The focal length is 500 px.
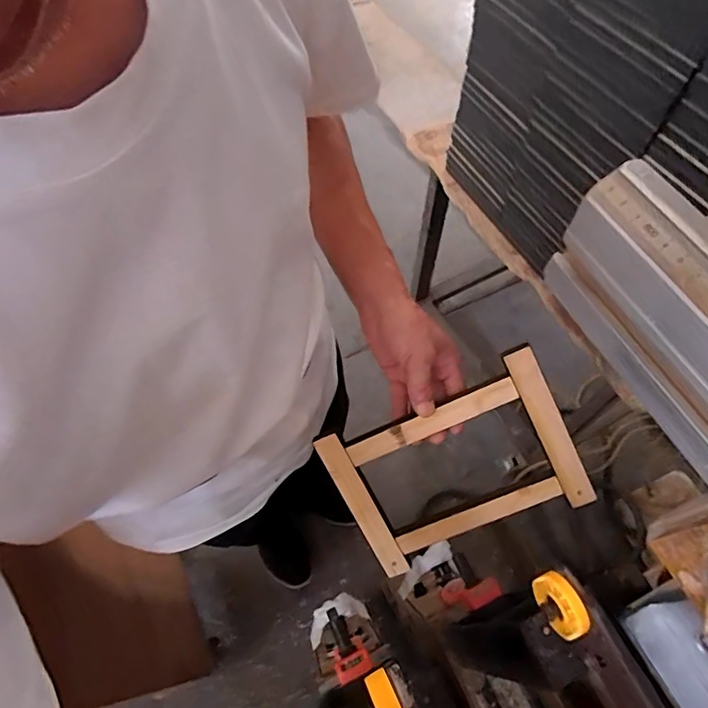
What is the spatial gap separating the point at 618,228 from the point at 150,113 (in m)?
0.218

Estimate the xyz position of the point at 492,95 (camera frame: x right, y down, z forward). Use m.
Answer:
(0.236, -0.439, 0.854)

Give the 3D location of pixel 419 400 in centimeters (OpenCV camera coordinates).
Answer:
(6.5, 4.6, 49.6)

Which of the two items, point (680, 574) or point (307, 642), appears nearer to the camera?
point (680, 574)

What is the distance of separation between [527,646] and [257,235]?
41.8 cm

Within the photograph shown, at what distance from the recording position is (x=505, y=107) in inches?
33.02

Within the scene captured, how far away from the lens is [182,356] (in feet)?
0.886

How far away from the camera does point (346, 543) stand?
1363mm

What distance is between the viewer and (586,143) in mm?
715

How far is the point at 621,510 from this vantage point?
139.9cm

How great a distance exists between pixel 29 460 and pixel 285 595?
1237 mm

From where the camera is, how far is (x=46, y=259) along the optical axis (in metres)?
0.175

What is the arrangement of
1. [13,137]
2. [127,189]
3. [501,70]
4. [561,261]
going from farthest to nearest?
[501,70] → [561,261] → [127,189] → [13,137]

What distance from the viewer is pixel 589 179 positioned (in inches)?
28.86

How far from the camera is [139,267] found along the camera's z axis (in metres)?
0.210

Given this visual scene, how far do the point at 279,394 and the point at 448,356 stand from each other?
0.192m

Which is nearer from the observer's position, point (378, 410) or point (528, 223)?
point (528, 223)

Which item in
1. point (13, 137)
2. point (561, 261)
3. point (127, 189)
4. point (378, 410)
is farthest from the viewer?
point (378, 410)

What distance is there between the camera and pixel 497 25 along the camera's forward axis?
77.4cm

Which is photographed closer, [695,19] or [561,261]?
[561,261]

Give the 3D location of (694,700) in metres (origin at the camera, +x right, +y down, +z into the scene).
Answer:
(0.244, 0.249, 0.361)

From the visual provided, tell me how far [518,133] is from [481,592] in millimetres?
732

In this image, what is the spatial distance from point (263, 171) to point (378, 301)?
9.59 inches
